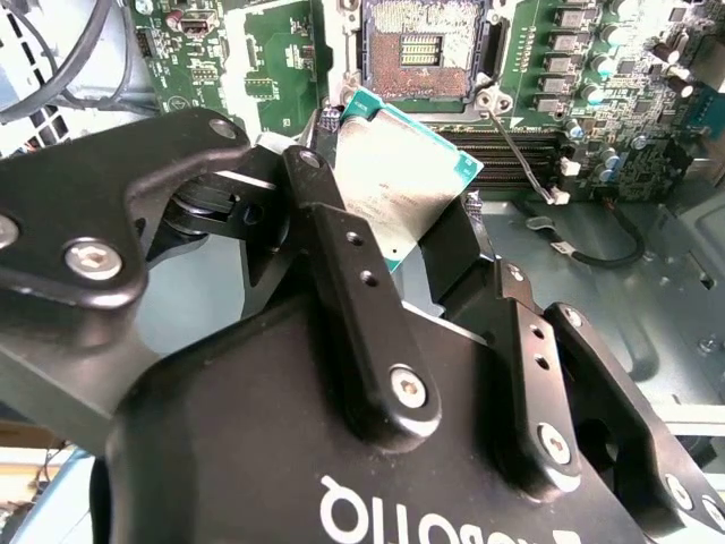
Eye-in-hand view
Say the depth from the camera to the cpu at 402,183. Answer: Roughly 14.8 cm
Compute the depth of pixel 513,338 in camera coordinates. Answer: Roughly 9.6 cm
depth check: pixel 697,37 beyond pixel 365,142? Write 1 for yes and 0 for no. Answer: 1
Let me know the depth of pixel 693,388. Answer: Roughly 18.8 cm
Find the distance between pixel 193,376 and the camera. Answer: Roughly 6.2 cm
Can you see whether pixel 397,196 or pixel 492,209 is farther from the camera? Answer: Pixel 492,209
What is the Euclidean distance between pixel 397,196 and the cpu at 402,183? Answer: Roughly 0.5 cm
